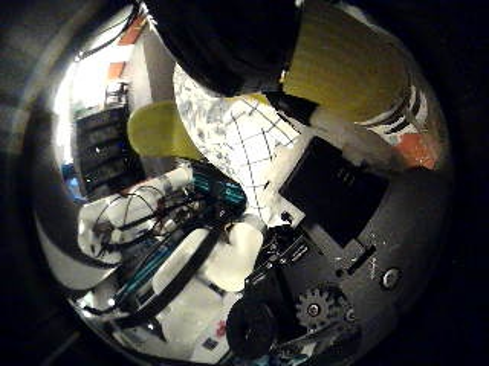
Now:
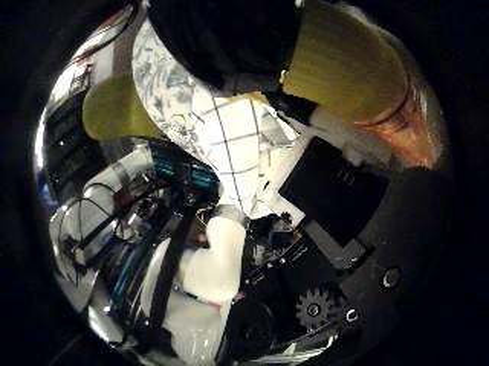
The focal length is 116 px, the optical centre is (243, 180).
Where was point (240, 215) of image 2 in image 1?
[259, 223]
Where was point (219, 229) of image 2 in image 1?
[241, 232]
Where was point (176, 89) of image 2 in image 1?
[214, 124]
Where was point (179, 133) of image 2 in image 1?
[216, 157]
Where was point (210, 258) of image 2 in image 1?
[229, 251]
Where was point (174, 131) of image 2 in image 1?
[213, 156]
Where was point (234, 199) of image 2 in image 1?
[255, 208]
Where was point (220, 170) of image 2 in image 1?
[245, 184]
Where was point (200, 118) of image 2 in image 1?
[232, 147]
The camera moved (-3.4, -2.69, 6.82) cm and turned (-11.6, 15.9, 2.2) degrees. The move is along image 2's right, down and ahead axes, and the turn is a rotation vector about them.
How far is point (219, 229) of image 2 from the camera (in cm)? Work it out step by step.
Match in image 1: (241, 232)
Lens distortion: small
Without the rotation = (241, 232) rotated by (11.6, -15.9, -2.2) degrees = (211, 208)
Parallax in y = 208 - 229 = -21 px
Pixels from centre = 208 - 180 = 28 px
Depth = (focal length · move down - pixels from centre · move ahead) / parallax = (116 · (-2.69) - 28 · 6.82) / (-21) = (-312.04 - 190.96) / (-21) = -503 / (-21) = 24.0 cm
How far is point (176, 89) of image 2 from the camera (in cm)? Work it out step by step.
Match in image 1: (214, 124)
Lens distortion: too large to triangulate
Estimated depth ≈ 20.4 cm
